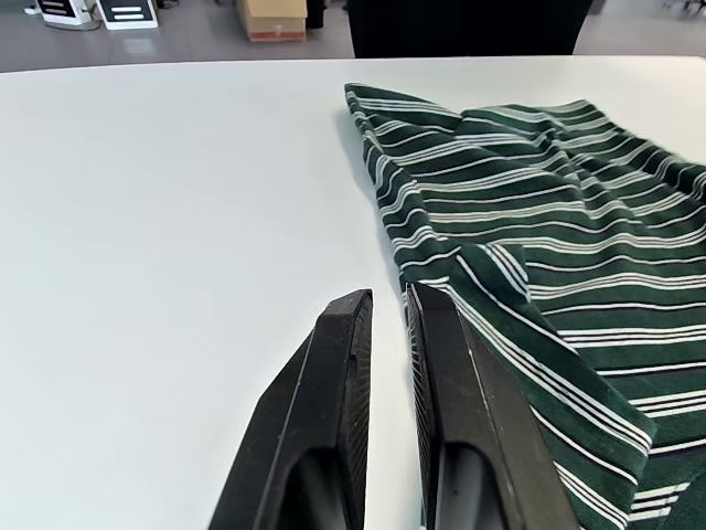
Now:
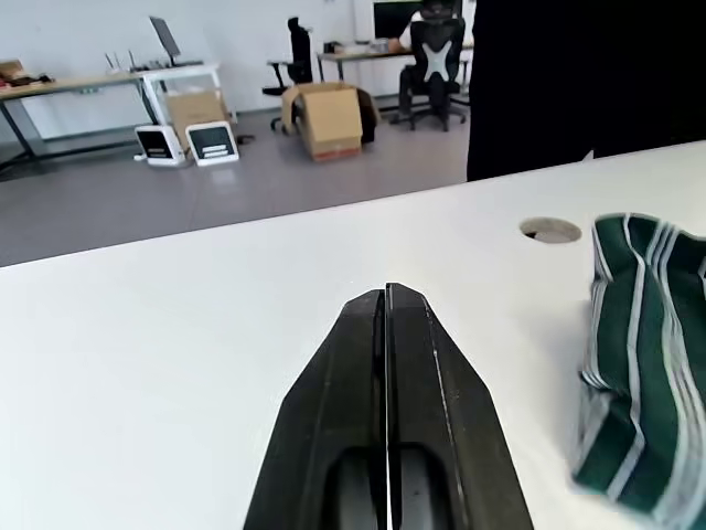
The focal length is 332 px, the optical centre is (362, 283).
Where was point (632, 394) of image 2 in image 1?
moved
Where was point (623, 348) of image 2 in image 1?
moved
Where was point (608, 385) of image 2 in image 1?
moved
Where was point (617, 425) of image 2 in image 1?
moved
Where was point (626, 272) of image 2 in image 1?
moved
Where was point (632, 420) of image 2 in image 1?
moved
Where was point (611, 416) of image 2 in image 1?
moved
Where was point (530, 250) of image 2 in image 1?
hidden
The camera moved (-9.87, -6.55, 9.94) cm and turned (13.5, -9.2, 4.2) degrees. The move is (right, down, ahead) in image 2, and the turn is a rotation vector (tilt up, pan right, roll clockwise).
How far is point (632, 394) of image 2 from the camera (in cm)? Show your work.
Match in image 1: it moved, so can't triangulate
Estimated depth ≈ 15.3 cm
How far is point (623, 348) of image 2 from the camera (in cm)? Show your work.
Match in image 1: it moved, so can't triangulate
Estimated depth ≈ 16.7 cm
